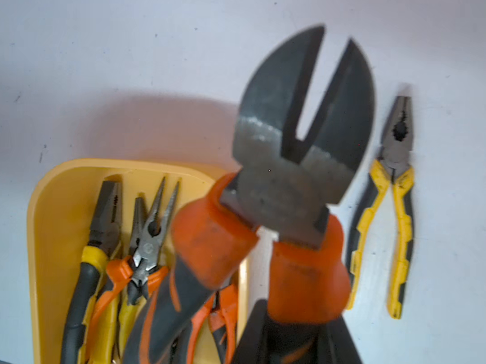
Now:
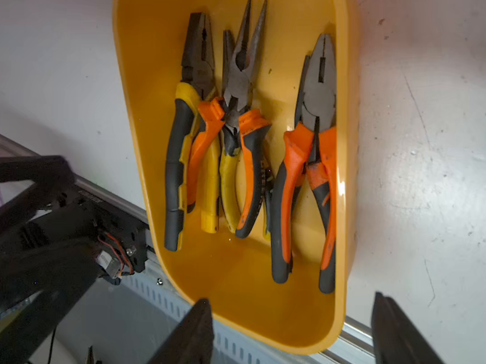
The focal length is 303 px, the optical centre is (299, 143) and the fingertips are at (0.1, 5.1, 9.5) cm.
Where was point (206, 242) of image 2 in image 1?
out of view
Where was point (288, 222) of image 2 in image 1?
out of view
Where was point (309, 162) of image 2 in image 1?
[210, 311]
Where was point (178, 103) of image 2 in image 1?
[84, 266]
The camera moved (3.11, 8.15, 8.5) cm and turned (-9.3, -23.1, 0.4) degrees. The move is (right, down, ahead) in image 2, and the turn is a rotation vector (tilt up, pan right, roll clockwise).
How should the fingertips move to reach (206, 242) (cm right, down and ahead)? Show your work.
In image 1: out of view, so can't triangulate
Estimated depth ≈ 28.4 cm
Right of the camera ≈ -8.8 cm
Down from the camera ≈ 8.7 cm
From the fingertips = (right, down, depth) − fingertips = (-8.8, 8.7, 28.4) − (0.1, 5.1, 9.5) = (-8.9, 3.6, 18.9) cm
Between the fingers? no
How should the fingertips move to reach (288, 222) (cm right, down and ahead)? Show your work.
In image 1: out of view, so can't triangulate
Estimated depth ≈ 21.8 cm
Right of the camera ≈ -0.8 cm
Down from the camera ≈ 5.3 cm
From the fingertips = (right, down, depth) − fingertips = (-0.8, 5.3, 21.8) − (0.1, 5.1, 9.5) = (-0.9, 0.2, 12.3) cm
Between the fingers? no
